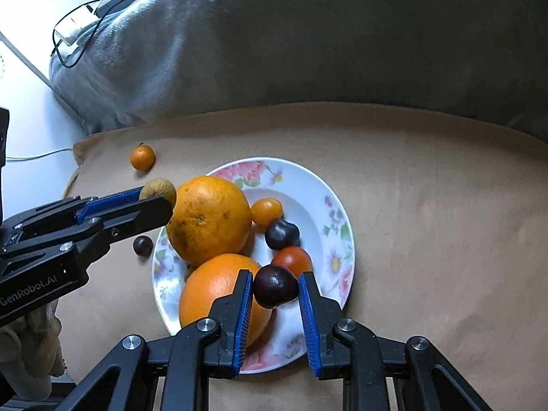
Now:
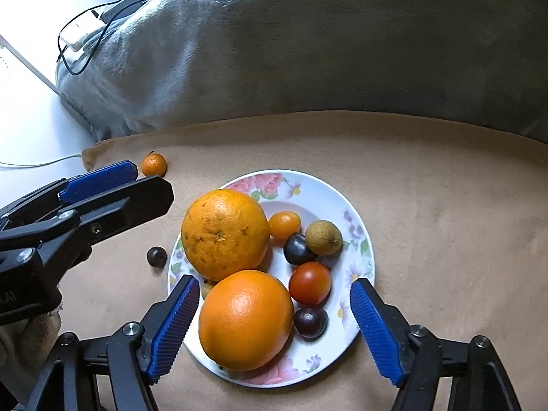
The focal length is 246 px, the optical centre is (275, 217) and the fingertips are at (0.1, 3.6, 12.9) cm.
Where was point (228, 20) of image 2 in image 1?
[216, 13]
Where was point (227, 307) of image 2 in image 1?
[206, 289]
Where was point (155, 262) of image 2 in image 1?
[141, 251]
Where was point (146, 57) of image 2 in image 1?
[136, 50]
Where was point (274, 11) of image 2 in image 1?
[260, 6]
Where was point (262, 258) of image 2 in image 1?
[244, 243]
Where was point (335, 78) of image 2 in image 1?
[320, 70]
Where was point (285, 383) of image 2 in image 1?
[265, 369]
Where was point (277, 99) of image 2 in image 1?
[264, 91]
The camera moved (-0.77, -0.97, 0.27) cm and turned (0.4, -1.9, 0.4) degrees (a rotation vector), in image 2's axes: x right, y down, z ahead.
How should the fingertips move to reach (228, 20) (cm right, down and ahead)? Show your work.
In image 1: (216, 13)
Lens distortion: too large to triangulate
Depth by eye: about 14.6 cm
Right of the camera: about -3.7 cm
Down from the camera: about -15.7 cm
Offset = (right, down, depth) - fingertips = (-3.7, -15.7, 14.6) - (0.1, 3.6, 12.9) = (-3.8, -19.3, 1.7) cm
Would closing now pinch that exact spot? no
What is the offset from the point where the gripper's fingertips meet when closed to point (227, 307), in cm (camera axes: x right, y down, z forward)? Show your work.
In image 1: (206, 289)
Lens distortion: too large to triangulate
Depth by eye: about 14.6 cm
Right of the camera: about -3.1 cm
Down from the camera: about 5.7 cm
Offset = (right, down, depth) - fingertips = (-3.1, 5.7, 14.6) - (0.1, 3.6, 12.9) = (-3.2, 2.1, 1.7) cm
Would closing now pinch that exact spot? no
